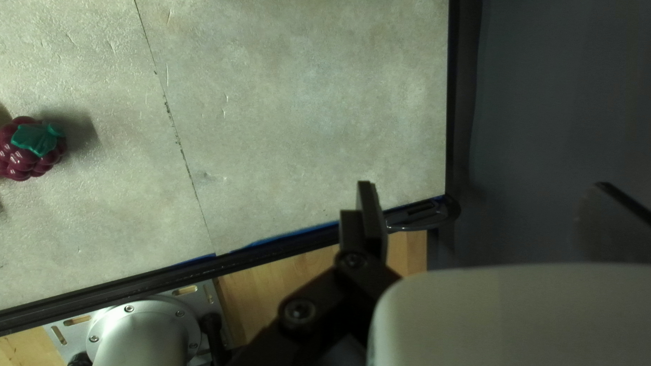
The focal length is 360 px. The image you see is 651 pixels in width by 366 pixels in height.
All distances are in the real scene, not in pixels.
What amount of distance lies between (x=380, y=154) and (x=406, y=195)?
0.240 feet

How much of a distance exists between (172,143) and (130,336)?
20.9cm

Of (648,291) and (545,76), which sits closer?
(648,291)

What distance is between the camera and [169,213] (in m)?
0.395

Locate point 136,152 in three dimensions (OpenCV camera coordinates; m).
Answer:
(-0.188, -0.031, 0.361)

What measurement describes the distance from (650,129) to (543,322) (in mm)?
327

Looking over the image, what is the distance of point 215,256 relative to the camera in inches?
16.92

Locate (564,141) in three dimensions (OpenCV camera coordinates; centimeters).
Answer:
(24.6, -4.3, 37.2)

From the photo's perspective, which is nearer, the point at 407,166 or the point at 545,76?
the point at 545,76

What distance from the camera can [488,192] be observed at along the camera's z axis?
498 mm

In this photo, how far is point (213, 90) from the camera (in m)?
0.358

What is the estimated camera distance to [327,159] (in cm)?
42.2

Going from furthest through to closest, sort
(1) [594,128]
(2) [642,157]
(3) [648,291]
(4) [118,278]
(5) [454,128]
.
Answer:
1. (5) [454,128]
2. (4) [118,278]
3. (1) [594,128]
4. (2) [642,157]
5. (3) [648,291]

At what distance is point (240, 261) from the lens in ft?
1.418

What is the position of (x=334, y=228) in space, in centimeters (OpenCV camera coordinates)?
(1.2, 5.7, 45.8)

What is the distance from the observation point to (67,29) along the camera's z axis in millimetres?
306

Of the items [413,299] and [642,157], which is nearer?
[413,299]

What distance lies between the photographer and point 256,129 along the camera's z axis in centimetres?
38.5

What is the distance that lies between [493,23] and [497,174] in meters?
0.184

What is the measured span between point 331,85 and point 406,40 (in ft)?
0.313

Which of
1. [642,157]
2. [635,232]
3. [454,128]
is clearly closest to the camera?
[635,232]

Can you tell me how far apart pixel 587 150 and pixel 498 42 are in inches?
6.37

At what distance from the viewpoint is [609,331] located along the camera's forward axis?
66mm
